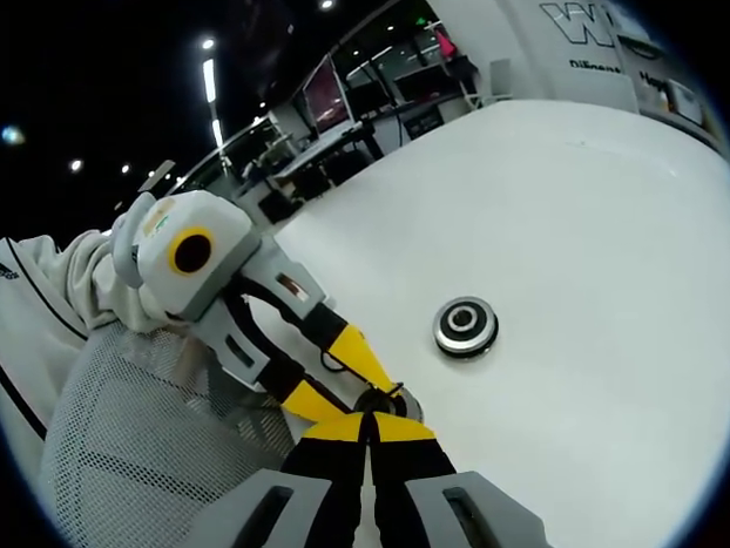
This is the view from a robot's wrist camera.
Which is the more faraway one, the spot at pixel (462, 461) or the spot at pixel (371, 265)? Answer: The spot at pixel (371, 265) is further away.
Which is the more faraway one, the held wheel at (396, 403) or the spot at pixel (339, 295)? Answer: The spot at pixel (339, 295) is further away.
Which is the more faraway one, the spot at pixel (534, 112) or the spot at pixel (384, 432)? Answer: The spot at pixel (534, 112) is further away.
